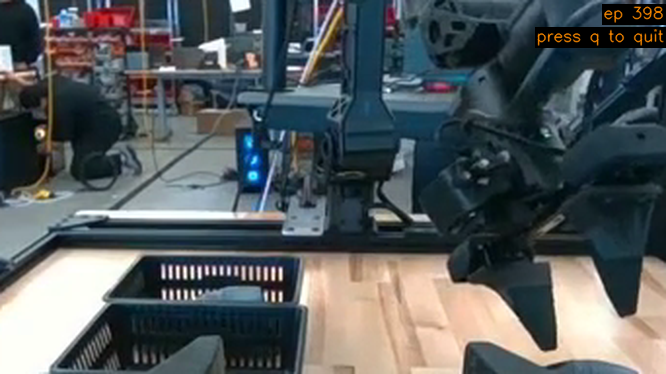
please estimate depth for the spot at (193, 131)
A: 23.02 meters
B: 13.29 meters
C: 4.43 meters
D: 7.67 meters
C
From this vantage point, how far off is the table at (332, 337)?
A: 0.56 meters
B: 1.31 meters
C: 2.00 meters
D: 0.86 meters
A
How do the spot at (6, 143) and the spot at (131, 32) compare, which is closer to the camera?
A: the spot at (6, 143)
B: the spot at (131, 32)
A
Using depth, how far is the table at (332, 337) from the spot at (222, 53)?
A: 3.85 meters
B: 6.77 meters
A
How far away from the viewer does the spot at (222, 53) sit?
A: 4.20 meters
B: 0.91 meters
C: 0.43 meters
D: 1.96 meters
A
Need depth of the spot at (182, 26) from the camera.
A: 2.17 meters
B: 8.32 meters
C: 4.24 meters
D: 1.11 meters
C
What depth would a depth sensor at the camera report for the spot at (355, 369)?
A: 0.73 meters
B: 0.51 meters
B
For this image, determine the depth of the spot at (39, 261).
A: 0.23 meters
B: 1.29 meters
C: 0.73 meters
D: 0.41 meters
C
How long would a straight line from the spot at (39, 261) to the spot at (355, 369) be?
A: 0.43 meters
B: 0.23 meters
A
